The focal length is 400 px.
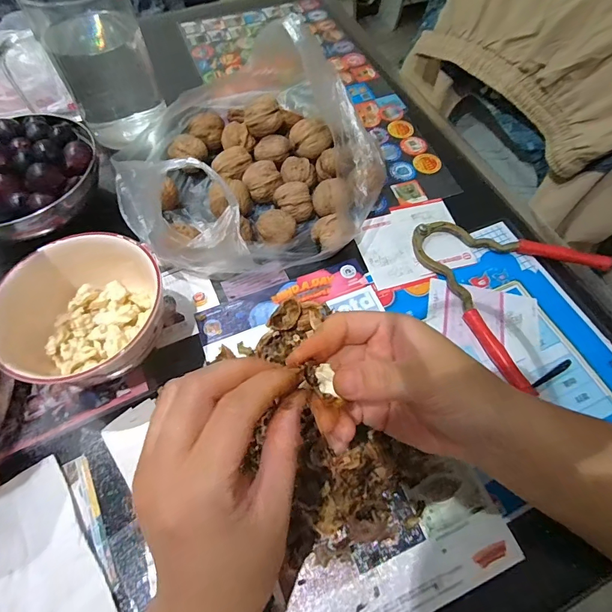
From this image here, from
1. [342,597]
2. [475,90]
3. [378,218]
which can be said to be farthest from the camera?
[475,90]

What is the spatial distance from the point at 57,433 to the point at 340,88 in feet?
1.262

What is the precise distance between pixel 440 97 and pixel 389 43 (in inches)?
70.72

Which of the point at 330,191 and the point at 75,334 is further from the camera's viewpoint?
the point at 330,191

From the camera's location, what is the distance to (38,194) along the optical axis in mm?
330

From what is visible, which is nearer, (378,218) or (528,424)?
(528,424)

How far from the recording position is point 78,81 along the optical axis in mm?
376

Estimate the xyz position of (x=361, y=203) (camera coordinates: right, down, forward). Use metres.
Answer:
(0.052, -0.096, 0.360)

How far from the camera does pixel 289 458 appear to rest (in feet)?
0.574

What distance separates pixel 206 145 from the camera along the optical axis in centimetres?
41.7

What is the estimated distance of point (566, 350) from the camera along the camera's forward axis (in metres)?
0.326

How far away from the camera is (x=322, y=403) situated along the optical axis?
193 millimetres

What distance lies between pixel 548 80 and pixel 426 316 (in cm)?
44.9

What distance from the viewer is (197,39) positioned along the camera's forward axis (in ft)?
1.769

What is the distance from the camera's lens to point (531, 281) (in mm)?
360

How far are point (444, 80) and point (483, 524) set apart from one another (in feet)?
2.272

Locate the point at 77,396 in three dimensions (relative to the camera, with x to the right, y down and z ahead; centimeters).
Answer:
(-17.6, 6.8, 31.5)

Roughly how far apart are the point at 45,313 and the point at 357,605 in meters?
0.301

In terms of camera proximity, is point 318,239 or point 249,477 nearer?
point 249,477

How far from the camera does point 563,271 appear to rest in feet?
1.198

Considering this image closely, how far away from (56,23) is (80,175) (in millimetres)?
142

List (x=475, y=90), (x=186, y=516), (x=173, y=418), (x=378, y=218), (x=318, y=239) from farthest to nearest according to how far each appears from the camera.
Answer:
(x=475, y=90) > (x=378, y=218) > (x=318, y=239) > (x=173, y=418) > (x=186, y=516)

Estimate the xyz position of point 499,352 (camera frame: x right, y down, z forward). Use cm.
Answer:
(15.4, 3.6, 31.7)
